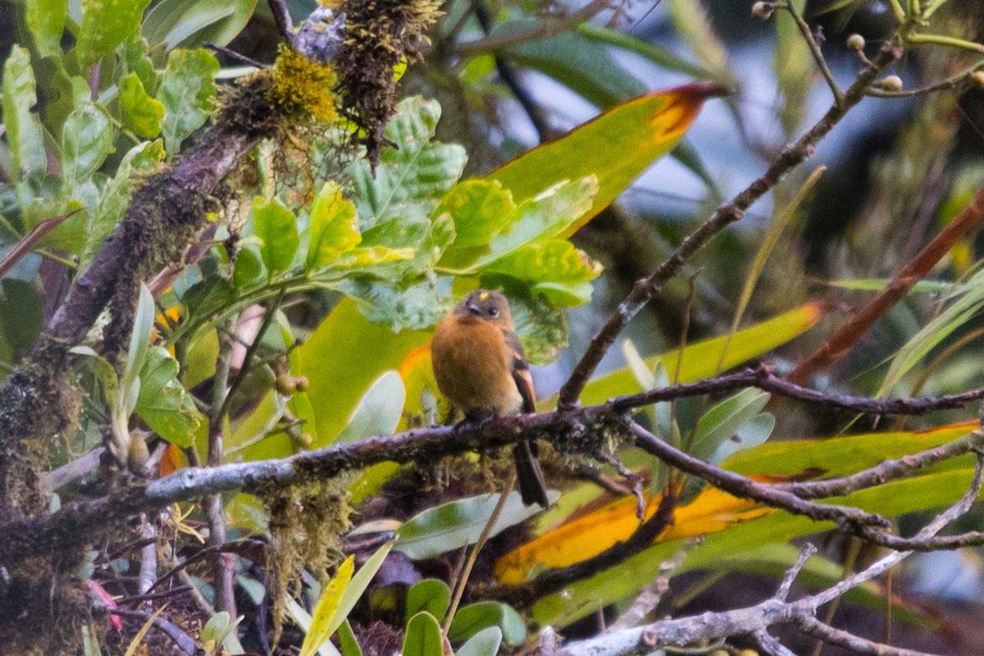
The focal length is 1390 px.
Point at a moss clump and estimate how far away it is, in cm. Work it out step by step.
Pixel: (302, 535)
Edge pixels: (275, 644), (324, 480)
Span in pixels = sqrt((324 - 275)^2 + (644 - 480)^2) = 171 px
Actual span ≈ 8.7 cm
Depth = focal length * actual span / span in pixels = 1390 * 8.7 / 171 = 70.7 cm
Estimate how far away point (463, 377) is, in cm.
86.4
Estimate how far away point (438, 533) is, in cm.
78.2
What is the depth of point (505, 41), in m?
1.070
